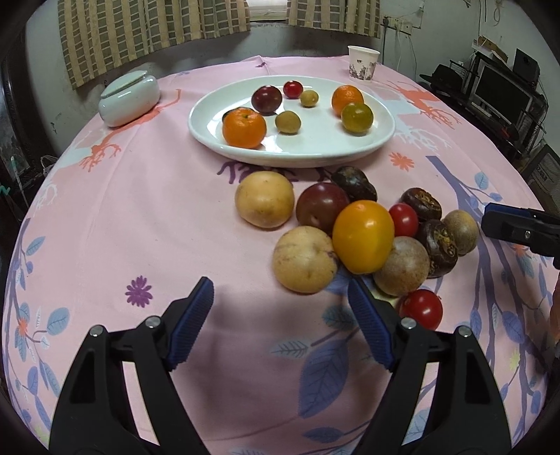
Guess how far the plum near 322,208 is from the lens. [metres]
Approximately 0.14 m
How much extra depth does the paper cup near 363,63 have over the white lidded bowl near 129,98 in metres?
Approximately 0.07 m
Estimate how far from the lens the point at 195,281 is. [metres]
Approximately 0.14 m
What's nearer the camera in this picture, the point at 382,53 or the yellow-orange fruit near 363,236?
The yellow-orange fruit near 363,236
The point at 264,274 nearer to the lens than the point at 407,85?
Yes
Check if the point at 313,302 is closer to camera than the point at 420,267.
No
